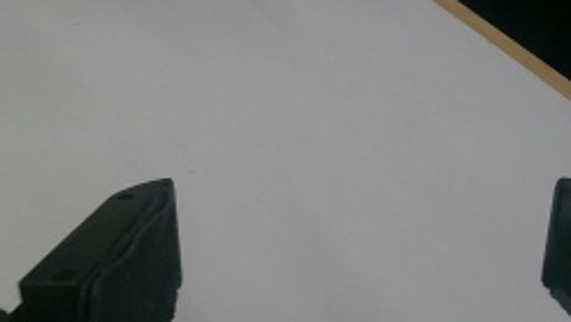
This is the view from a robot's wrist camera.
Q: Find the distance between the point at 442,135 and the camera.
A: 29.6 cm, roughly.
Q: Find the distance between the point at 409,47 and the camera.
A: 36.9 cm, roughly.
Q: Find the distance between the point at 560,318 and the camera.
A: 21.6 cm, roughly.
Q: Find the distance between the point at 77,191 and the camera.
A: 19.3 cm, roughly.
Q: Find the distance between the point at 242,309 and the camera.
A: 17.6 cm, roughly.
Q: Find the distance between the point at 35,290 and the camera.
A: 6.3 cm, roughly.
